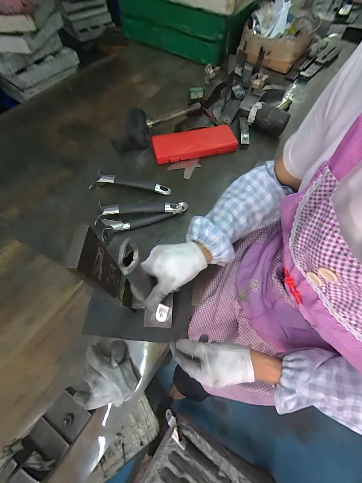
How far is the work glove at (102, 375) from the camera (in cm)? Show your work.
Edge pixels: (116, 339), (116, 406)
Actual span ~ 11.3 cm
Apparent span = 406 - 339 = 67 px
Focal length ~ 190 px
Depth = focal length * actual span / apparent span = 190 * 11.3 / 67 = 32.0 cm
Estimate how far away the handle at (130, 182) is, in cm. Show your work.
Edge pixels: (91, 183), (171, 190)
Actual span ~ 21.8 cm
Apparent span = sqrt((171 - 91)**2 + (190 - 183)**2) = 80 px
Depth = focal length * actual span / apparent span = 190 * 21.8 / 80 = 51.8 cm
